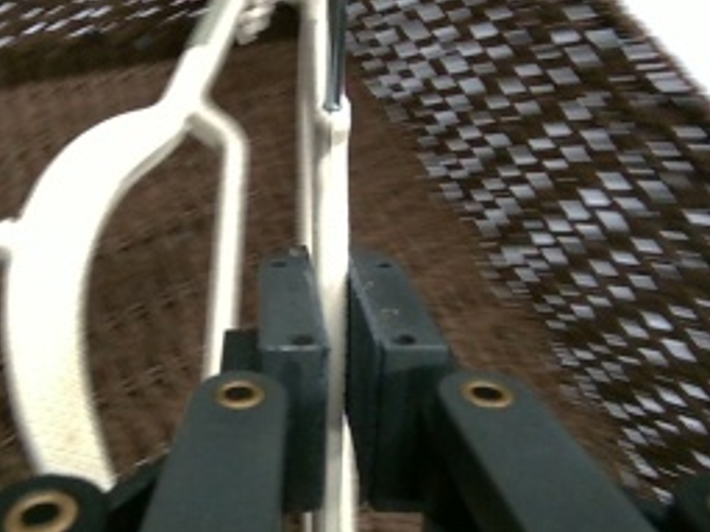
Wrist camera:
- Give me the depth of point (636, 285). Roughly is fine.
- I'd estimate 10 inches.
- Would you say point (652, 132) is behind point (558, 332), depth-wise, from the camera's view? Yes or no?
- no
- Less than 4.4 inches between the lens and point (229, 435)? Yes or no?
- yes
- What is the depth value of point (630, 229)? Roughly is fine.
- Approximately 9 inches.
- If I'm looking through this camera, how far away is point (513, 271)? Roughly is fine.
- Maybe 11 inches.
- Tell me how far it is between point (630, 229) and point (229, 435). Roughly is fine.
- The distance is about 8 inches.
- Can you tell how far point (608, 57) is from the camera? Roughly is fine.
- Estimated at 9 inches.
